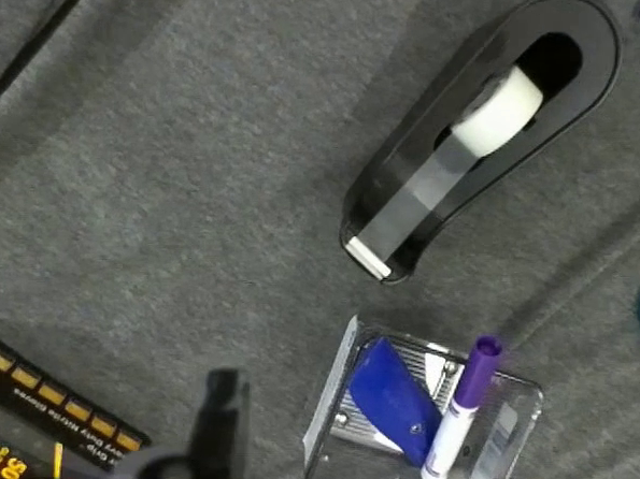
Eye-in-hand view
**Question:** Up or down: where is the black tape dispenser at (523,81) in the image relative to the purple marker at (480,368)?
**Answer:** up

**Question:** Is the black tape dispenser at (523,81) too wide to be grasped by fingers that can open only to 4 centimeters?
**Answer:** yes

